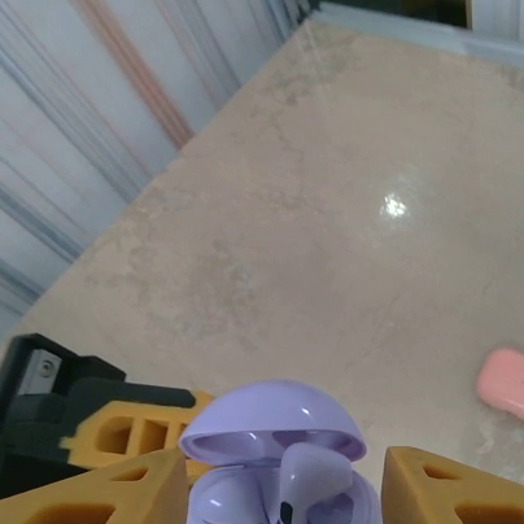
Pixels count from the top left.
Input: Which way is the small white earbud located at (231, 505) from the gripper, left or right?
Output: left
Input: Under 2 in from my fingertips to the purple earbud located at (315, 472)? Answer yes or no.
Output: yes
Input: Estimate the vertical offset, in the gripper frame, from the end-effector axis to the small white earbud located at (231, 505).
Output: down by 1.1 in
Input: What's the z-distance of the small white earbud located at (231, 505) from the camera?
Output: around 4.7 in
